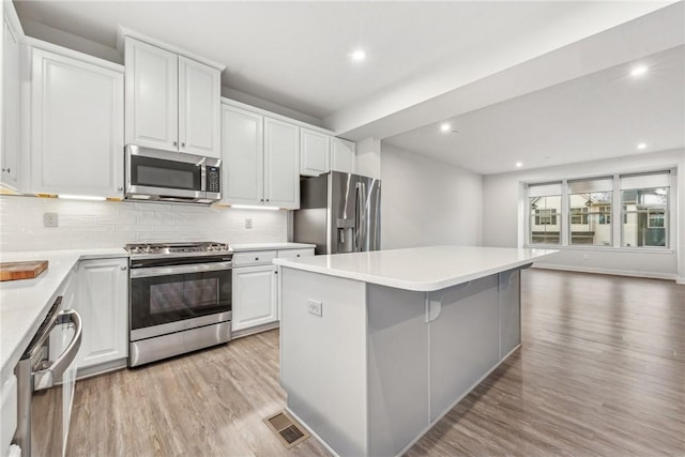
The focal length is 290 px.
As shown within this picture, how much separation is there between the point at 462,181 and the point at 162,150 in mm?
7108

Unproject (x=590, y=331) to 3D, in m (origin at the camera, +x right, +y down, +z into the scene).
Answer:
(2.67, 1.11, 3.15)

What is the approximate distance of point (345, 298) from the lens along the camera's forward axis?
1402mm

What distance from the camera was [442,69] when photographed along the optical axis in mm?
2879

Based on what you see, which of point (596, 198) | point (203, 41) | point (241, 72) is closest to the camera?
point (203, 41)

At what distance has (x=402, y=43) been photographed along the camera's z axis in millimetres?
2592

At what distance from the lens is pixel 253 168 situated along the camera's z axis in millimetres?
3295

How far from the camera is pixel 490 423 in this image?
170 centimetres

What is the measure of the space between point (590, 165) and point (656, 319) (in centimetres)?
481

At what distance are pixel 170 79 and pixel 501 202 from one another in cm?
837

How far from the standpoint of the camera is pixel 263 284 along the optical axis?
311cm

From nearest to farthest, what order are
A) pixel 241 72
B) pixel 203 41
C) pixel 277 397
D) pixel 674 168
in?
pixel 277 397
pixel 203 41
pixel 241 72
pixel 674 168

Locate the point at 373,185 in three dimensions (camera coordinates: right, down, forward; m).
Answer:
(0.42, -0.59, 4.05)

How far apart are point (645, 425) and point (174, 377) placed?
3.05 metres

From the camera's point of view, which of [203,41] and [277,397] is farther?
[203,41]

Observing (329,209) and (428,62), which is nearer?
(428,62)

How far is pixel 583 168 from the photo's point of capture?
23.2ft

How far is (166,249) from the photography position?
2.50 m

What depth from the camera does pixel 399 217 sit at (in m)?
5.76

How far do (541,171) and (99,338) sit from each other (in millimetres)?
9236

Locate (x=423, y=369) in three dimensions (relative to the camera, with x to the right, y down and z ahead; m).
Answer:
(0.44, 0.77, 1.60)

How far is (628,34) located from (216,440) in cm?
366
